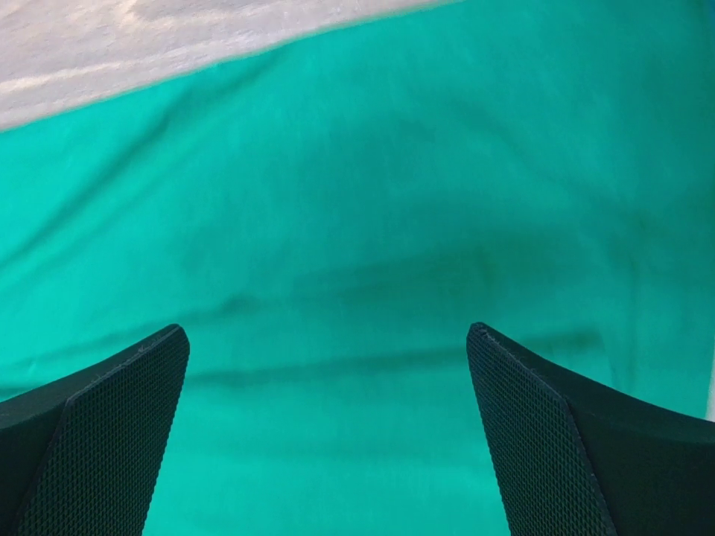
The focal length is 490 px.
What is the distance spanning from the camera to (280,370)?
0.226 metres

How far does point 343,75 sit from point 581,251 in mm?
110

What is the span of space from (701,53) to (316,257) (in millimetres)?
150

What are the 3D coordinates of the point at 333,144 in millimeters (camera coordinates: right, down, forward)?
(-10, -48, 188)

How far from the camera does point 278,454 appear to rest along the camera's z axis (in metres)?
0.239

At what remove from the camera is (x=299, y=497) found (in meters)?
0.242

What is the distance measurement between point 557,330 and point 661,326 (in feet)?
0.118

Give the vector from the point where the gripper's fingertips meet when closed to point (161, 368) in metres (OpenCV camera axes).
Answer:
(-0.043, 0.006, -0.021)

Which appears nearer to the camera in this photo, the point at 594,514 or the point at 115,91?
the point at 594,514

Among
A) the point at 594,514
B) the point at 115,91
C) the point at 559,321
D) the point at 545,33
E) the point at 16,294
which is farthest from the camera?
the point at 16,294

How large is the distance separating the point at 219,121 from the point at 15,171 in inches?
4.48

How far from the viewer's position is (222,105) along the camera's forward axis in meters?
0.195

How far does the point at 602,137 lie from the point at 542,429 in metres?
0.116

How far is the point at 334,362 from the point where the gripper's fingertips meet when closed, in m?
0.073

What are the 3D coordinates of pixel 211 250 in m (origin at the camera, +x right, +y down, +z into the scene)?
(-0.065, -0.008, 0.214)

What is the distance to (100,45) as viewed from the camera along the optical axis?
21.0 centimetres

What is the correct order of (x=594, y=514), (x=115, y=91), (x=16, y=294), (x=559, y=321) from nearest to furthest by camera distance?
(x=594, y=514) < (x=559, y=321) < (x=115, y=91) < (x=16, y=294)

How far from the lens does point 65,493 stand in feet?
0.276

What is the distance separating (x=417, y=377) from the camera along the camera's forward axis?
21.1 cm

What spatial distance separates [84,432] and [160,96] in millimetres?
156

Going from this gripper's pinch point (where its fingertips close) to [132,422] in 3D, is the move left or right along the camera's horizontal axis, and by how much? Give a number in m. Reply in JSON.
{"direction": "left", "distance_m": 0.042}

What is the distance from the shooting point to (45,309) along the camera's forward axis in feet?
0.802

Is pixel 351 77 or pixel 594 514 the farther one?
pixel 351 77

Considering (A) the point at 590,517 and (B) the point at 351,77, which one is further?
(B) the point at 351,77

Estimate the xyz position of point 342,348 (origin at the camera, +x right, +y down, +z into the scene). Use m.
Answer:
(-0.007, 0.036, 0.216)

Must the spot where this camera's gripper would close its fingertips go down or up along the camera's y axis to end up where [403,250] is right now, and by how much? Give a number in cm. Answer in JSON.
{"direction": "up", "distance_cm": 2.8}

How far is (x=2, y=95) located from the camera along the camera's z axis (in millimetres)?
228
